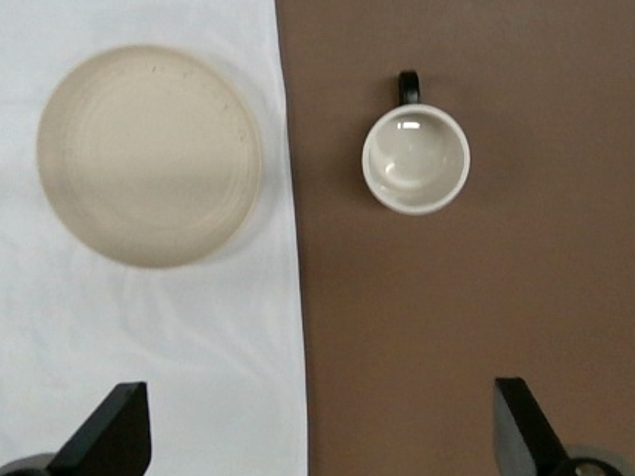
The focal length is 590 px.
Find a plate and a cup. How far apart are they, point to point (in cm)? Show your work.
Plate: pixel (150, 153), depth ≈ 59.6 cm
Cup: pixel (415, 148), depth ≈ 59.4 cm
Gap across the image ≈ 26.9 cm
Depth gap = 59.6 − 59.4 = 0.2 cm
Straight-line distance = √(gap across the image² + depth gap²) = √(26.9² + 0.2²) = 26.9 cm
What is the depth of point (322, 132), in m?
0.599
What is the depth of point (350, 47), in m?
0.584
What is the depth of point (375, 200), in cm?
60.9
